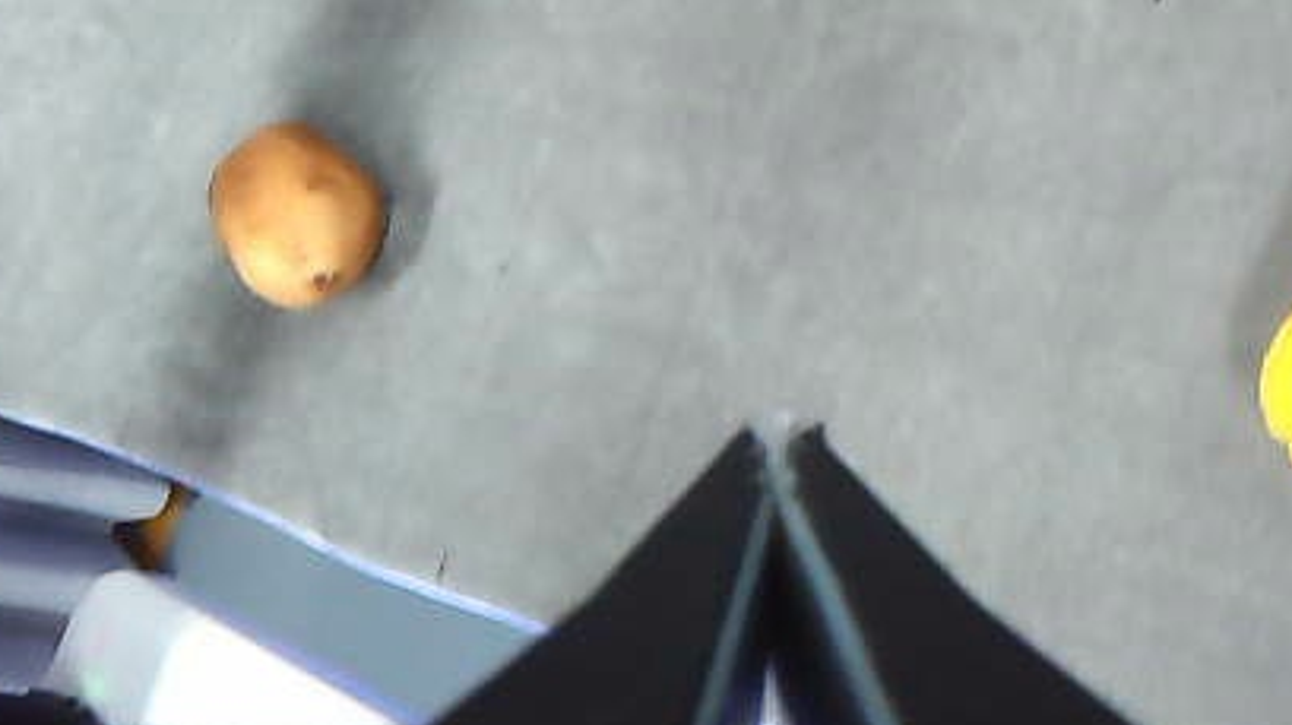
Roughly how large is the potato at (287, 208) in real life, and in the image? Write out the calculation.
Physical size ≈ 7.8 cm
Edge pixels: (231, 152), (359, 280)
Size in the image = √((359 − 231)² + (280 − 152)²) = 181 px
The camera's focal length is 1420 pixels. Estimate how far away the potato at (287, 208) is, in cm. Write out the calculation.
Distance from the camera = focal length × physical size / size in the image = 1420 × 7.8 / 181 = 61.2 cm
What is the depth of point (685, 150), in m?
0.544
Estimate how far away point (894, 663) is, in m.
0.087
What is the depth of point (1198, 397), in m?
0.408
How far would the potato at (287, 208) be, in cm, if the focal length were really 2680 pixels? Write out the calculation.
Distance from the camera = focal length × physical size / size in the image = 2680 × 7.8 / 181 = 115.5 cm
